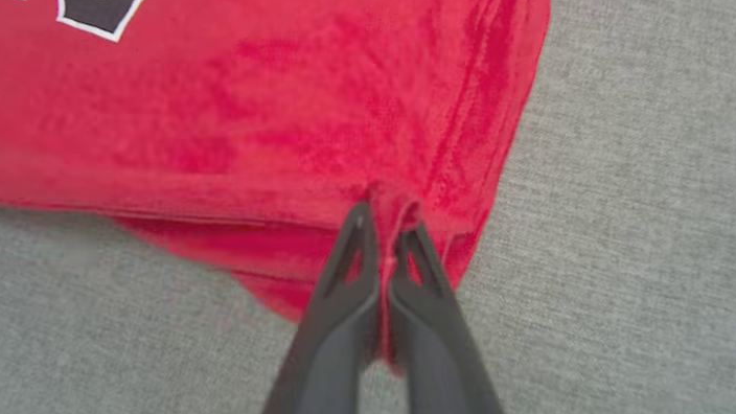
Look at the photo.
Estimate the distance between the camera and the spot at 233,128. Maybe 0.171m.
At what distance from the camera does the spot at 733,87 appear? 0.156m or so.
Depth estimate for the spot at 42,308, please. Approximately 0.176m.
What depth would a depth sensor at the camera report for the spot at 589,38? Roughly 0.167m from the viewpoint.
